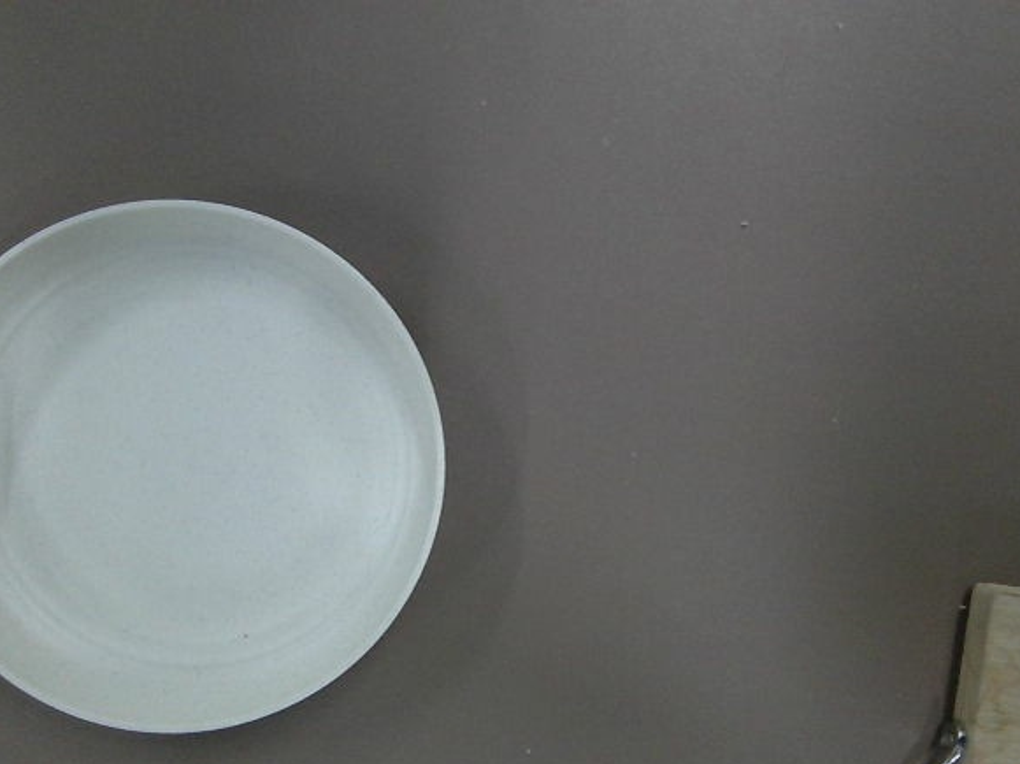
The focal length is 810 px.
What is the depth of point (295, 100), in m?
0.333
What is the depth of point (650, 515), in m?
0.344
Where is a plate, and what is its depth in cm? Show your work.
Position in the image: (197, 466)
Edges: (207, 204), (207, 731)
Apparent size = 731 - 204 = 527 px
Actual size ≈ 19.7 cm
Depth = focal length * actual size / apparent size = 810 * 19.7 / 527 = 30.3 cm
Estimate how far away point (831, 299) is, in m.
0.349
